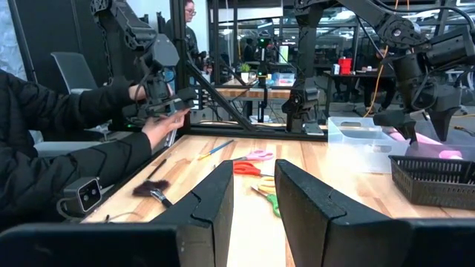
The left/right displacement of the dark sleeve located at [35, 178] relative to the tool tip is 0.340 meters to the left.
Projected onto the approach axis, the distance from the fingertips to the dark sleeve located at [35, 178] comes to 0.246 meters.
On the wrist cam picture, the dark sleeve located at [35, 178] is away from where the fingers aim, vertically, by 0.152 meters down.
Measured at the fingertips, my distance to the black tray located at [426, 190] is 0.435 meters.
